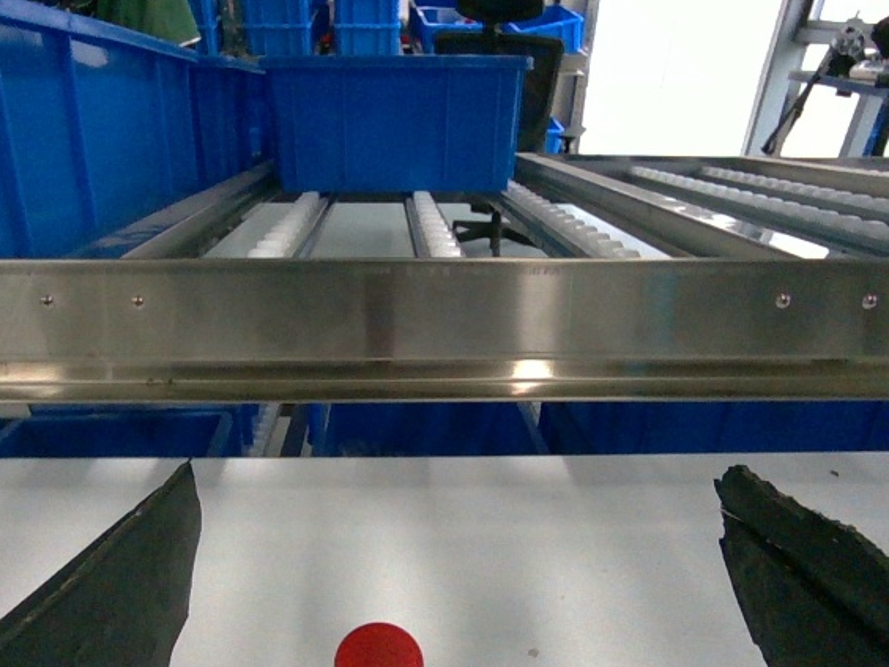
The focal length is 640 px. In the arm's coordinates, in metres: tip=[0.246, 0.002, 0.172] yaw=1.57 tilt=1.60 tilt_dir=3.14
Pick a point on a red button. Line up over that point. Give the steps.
Red button: at (380, 664)
Going straight down, the gripper lands: below the image
Gap right in the image ≈ -0.017 m
Gap up in the image ≈ 0.098 m
Image right, in the arm's axes = (cos(yaw), sin(yaw)) = (cos(1.57), sin(1.57)) = (0.001, 1.000)
Image up, in the arm's axes = (-sin(yaw), cos(yaw)) = (-1.000, 0.001)
Move = gap right × image right + gap up × image up = -0.017 × (0.001, 1.000) + 0.098 × (-1.000, 0.001) = (-0.098, -0.017) m
New position = tip + move = (0.246, 0.002) + (-0.098, -0.017) = (0.148, -0.015) m
Distance to move = √((-0.098)² + (-0.017)²) = 0.099 m
Lined up to begin with (within 0.02 m)? 0.099 ≥ 0.02, so no
